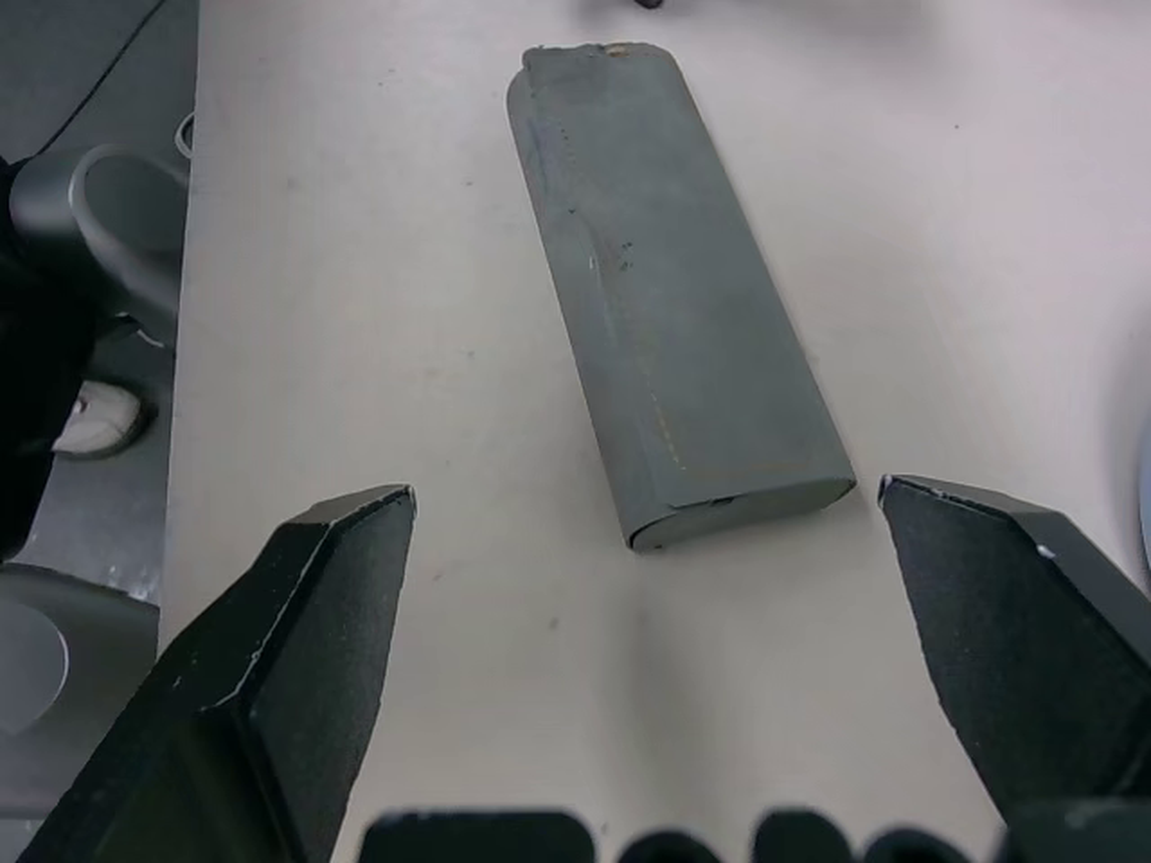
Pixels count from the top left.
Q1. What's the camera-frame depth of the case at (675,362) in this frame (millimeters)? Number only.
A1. 171

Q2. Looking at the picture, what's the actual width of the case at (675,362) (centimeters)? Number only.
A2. 5.5

